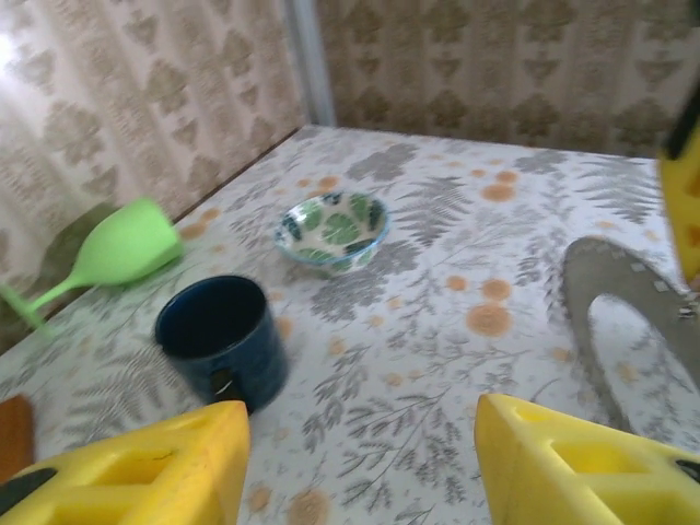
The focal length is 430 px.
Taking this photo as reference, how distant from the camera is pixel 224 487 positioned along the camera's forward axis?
7.7 cm

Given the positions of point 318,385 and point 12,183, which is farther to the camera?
point 12,183

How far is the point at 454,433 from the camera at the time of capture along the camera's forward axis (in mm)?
315

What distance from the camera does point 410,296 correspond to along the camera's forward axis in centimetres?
42.8

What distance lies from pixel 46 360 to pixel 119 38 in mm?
374

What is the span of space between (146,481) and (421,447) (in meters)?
0.270

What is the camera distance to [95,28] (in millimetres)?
475

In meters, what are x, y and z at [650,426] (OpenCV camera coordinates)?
(0.209, 0.115, 0.298)

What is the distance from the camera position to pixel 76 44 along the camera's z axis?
462 mm

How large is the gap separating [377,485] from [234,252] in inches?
13.12

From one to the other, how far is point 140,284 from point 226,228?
0.131 m

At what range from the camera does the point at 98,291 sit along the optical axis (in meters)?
0.511

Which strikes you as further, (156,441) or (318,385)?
(318,385)

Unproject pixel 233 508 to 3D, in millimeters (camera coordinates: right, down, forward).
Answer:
(-23, 47, 81)

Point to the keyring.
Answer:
[579, 290]

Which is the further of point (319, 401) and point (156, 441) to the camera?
point (319, 401)

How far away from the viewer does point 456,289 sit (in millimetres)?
427

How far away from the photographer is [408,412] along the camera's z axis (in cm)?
33.3
